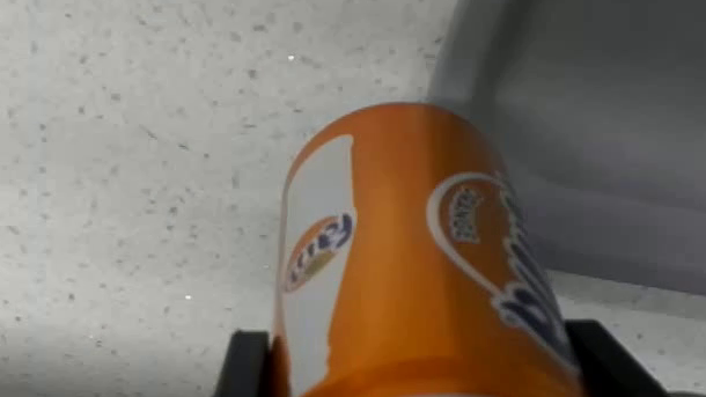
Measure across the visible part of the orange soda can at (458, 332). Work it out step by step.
Actual size ≈ 5.3 cm
Edge pixels: (272, 371), (559, 312)
Size in the image = √((559 − 272)² + (371 − 312)²) = 293 px
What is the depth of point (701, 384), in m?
0.31
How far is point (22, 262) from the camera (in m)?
0.30
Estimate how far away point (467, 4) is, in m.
0.21
